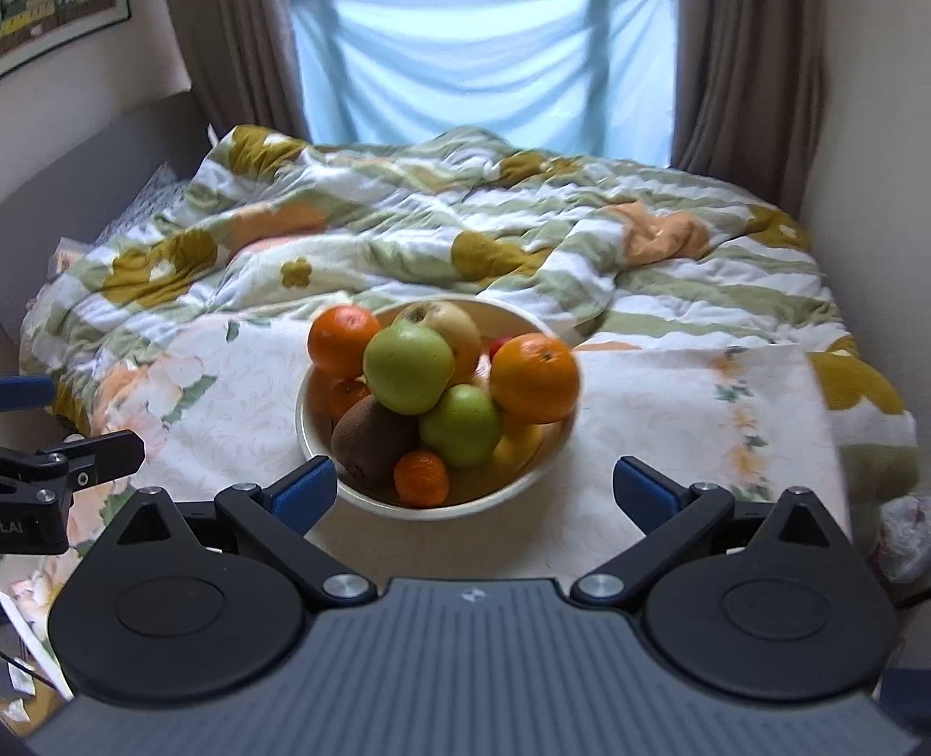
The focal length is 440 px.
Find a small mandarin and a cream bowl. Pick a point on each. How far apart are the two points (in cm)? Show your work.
Small mandarin: at (421, 477), depth ~ 24.3 cm
Cream bowl: at (523, 476), depth ~ 24.6 cm
Gap across the image ~ 5.9 cm
Depth gap = 24.6 - 24.3 = 0.3 cm
Straight-line distance = sqrt(gap across the image**2 + depth gap**2) = sqrt(5.9**2 + 0.3**2) = 5.9 cm
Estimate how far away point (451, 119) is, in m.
1.35
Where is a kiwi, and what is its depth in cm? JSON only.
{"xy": [372, 441], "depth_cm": 25.8}
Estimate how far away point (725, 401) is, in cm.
30.7
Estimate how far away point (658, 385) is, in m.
0.33
